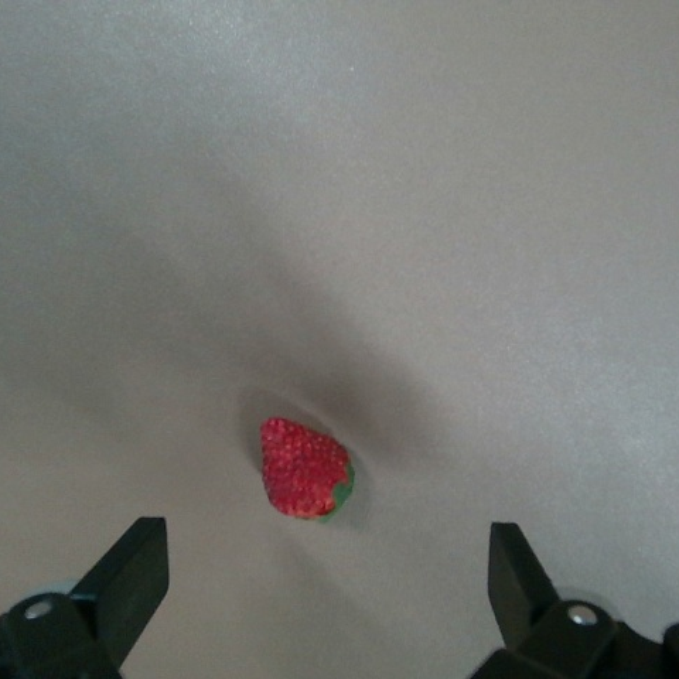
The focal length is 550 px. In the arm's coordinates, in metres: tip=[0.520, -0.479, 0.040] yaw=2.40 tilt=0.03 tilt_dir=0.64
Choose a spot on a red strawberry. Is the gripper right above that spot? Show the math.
Red strawberry: at (307, 473)
Where the gripper would land: (334, 515)
Offset right in the picture ≈ -0.009 m
Offset up in the picture ≈ 0.016 m
Picture right, in the arm's axes = (cos(yaw), sin(yaw)) = (cos(2.40), sin(2.40)) = (-0.737, 0.675)
Picture up, in the arm's axes = (-sin(yaw), cos(yaw)) = (-0.675, -0.737)
Move = offset right × picture right + offset up × picture up = -0.009 × (-0.737, 0.675) + 0.016 × (-0.675, -0.737) = (-0.004, -0.018) m
Goal = tip + move = (0.520, -0.479) + (-0.004, -0.018) = (0.516, -0.497) m
Distance to move = √((-0.004)² + (-0.018)²) = 0.018 m
Lined up (within 0.02 m)? 0.018 < 0.02, so yes
